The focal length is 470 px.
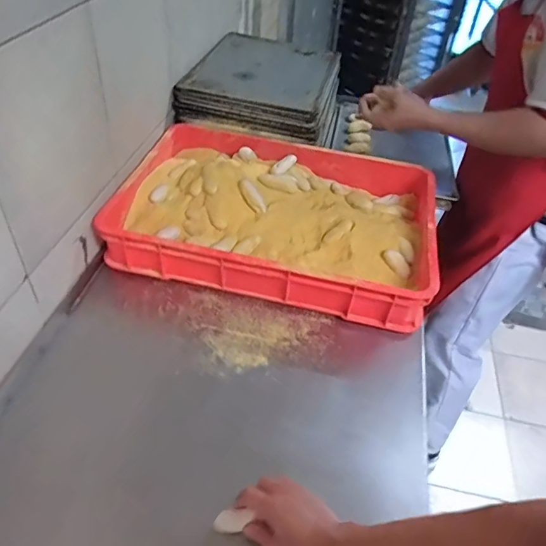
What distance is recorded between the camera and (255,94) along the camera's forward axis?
1184 mm

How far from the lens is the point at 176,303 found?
823 mm

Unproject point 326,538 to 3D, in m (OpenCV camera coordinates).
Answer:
(0.058, 0.288, 0.509)

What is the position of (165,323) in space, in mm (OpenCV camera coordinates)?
(-182, 85, 791)

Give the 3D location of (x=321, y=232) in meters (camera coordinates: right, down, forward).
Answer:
(0.095, -0.080, 0.921)

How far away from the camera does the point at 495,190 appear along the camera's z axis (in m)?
1.026

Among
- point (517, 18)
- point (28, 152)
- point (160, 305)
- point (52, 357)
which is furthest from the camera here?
point (517, 18)

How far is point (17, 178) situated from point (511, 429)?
5.592 feet

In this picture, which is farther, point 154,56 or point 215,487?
point 154,56

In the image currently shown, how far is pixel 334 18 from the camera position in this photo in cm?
218.5

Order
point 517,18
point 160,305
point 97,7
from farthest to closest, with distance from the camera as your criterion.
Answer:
point 97,7 → point 517,18 → point 160,305

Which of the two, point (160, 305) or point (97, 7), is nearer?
point (160, 305)

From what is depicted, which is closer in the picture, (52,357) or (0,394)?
(0,394)

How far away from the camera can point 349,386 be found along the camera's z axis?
2.490ft

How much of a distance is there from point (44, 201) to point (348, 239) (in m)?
0.528

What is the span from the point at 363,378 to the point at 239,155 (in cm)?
59.1

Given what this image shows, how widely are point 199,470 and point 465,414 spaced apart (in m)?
1.353

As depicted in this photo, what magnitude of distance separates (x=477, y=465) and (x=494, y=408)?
0.210 meters

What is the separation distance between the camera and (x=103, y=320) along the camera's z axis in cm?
80.7

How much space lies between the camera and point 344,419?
72.0 centimetres

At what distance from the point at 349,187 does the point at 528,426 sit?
46.37 inches

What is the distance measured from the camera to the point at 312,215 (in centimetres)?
96.8

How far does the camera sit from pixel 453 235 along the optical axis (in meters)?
1.180
